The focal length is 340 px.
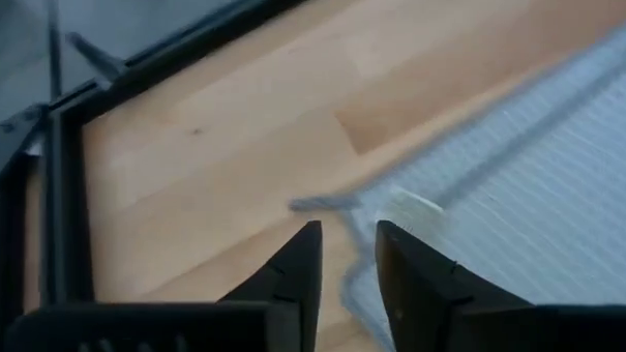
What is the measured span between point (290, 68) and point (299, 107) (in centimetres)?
3.7

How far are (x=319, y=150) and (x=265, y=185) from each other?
0.138 feet

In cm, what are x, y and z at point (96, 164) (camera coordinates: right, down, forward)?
(-17.2, -0.9, 26.7)

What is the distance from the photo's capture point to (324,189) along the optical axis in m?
0.208

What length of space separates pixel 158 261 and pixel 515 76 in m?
0.255

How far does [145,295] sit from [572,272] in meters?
0.239

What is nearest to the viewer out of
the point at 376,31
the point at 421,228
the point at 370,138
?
the point at 421,228

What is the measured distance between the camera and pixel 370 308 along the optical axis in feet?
0.572

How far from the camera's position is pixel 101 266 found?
0.746ft

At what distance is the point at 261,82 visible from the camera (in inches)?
10.11

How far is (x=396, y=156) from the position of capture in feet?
0.672

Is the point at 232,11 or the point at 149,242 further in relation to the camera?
the point at 232,11

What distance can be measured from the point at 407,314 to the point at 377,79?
18.5 centimetres

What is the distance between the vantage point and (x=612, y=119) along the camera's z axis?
0.181 m

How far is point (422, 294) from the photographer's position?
2.66 inches

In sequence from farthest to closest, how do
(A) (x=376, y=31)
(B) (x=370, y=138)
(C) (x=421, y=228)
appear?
(A) (x=376, y=31)
(B) (x=370, y=138)
(C) (x=421, y=228)

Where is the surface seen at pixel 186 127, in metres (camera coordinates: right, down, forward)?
(-0.097, -0.037, 0.258)

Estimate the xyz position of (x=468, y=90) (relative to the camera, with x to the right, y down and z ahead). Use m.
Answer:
(0.098, -0.054, 0.210)

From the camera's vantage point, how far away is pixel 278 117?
23.9 centimetres

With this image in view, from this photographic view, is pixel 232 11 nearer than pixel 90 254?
No

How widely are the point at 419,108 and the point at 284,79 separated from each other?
10.2 cm

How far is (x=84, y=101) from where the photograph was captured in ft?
0.902

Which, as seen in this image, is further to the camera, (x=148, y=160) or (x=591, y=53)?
(x=148, y=160)
